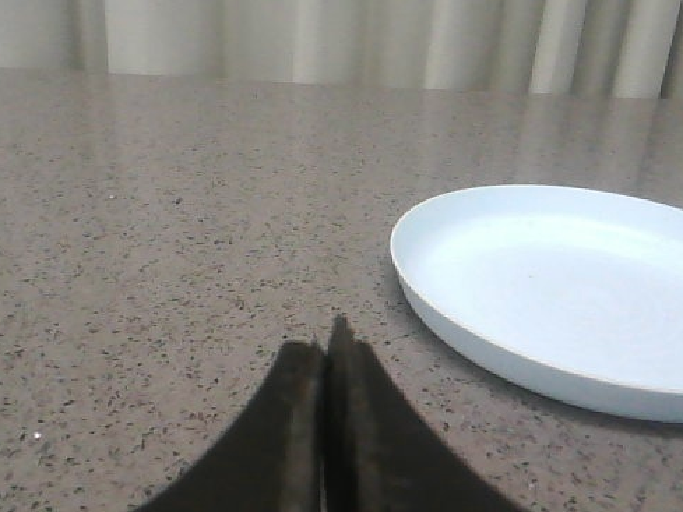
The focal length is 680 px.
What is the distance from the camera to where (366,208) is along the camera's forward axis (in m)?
0.399

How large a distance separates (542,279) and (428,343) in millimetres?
85

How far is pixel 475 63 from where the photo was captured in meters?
0.689

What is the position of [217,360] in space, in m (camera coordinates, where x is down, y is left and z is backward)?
(0.039, 0.046, -0.256)

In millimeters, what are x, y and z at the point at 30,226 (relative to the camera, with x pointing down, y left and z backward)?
(-15, 158, -347)

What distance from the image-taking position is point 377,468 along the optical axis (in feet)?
0.258

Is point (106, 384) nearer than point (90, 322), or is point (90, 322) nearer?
point (106, 384)

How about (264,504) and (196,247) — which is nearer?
(264,504)

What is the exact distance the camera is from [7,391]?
9.16 inches

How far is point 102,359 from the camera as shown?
0.826 feet

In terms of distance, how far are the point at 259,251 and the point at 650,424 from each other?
0.186m

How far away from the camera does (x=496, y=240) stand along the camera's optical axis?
36.3 cm

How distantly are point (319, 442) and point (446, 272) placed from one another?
0.245 m

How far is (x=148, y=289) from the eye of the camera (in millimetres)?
298

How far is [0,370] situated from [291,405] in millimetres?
188

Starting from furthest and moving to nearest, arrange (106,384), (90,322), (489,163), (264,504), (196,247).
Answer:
(489,163) > (196,247) > (90,322) > (106,384) > (264,504)

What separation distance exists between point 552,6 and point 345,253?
446 mm

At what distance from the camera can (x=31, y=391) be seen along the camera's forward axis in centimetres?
23.3

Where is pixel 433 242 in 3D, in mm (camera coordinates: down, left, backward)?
(-7, -46, -345)

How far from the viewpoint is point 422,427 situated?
90 millimetres

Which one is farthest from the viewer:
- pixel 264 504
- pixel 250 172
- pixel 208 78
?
pixel 208 78

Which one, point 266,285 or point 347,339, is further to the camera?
point 266,285

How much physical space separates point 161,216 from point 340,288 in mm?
118
